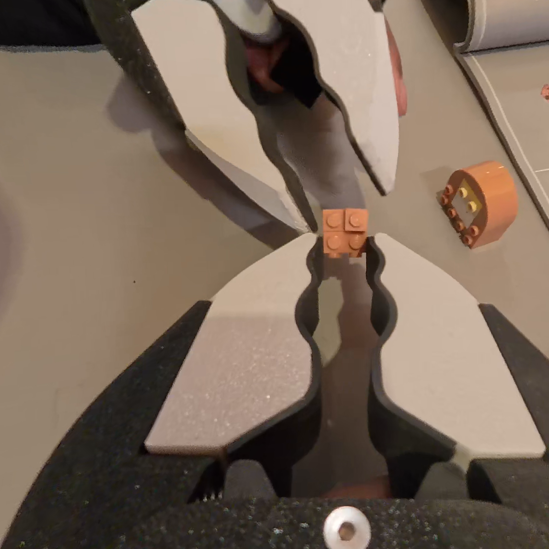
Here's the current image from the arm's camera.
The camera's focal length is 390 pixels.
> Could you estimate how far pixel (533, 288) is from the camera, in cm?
Approximately 15.8 cm.
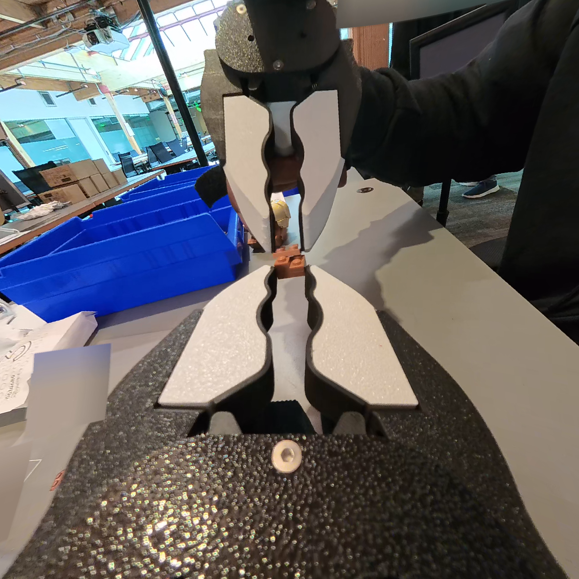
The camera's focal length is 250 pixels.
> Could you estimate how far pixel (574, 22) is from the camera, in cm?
Approximately 19.0 cm.
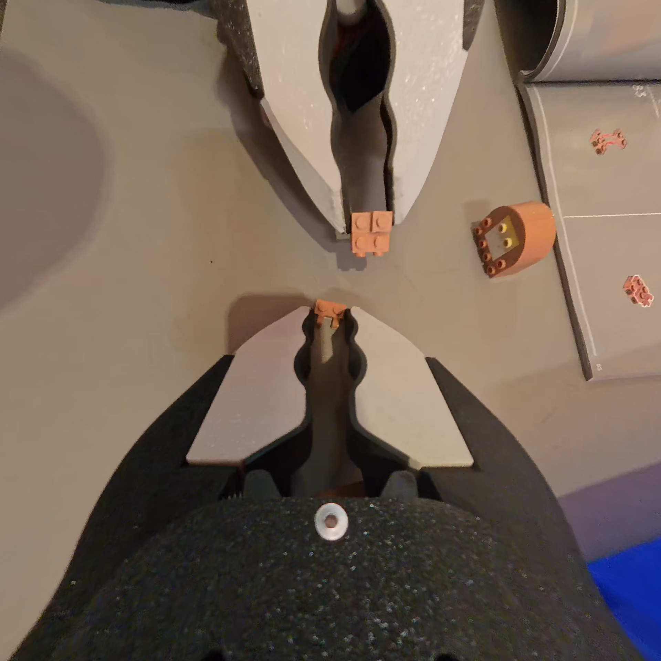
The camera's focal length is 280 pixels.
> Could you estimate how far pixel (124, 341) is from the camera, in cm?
Approximately 13.9 cm.
